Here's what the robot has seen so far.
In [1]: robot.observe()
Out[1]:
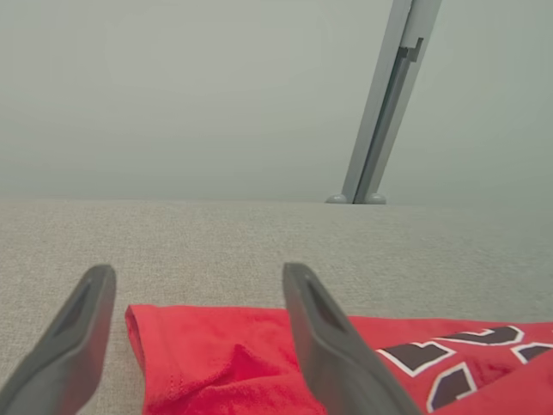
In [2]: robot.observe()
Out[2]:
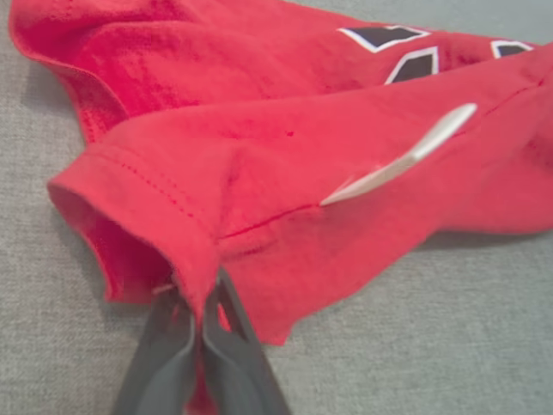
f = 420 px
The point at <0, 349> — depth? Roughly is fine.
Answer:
97 mm
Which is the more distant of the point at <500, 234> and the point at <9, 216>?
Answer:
the point at <500, 234>
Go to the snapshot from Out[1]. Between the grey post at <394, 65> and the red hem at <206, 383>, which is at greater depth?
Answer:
the grey post
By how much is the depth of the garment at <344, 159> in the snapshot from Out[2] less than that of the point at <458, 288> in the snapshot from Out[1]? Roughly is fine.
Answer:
209 mm
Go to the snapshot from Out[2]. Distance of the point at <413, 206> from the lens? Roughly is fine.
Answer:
141 mm
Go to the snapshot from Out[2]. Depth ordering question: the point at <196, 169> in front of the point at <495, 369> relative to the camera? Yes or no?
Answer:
yes
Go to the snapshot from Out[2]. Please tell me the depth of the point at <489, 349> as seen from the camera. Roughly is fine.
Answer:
166 mm
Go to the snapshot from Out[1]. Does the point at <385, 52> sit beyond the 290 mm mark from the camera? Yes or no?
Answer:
yes
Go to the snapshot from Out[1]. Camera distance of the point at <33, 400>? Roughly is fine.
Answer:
60 mm
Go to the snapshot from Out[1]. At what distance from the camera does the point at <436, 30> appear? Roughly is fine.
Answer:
700 mm
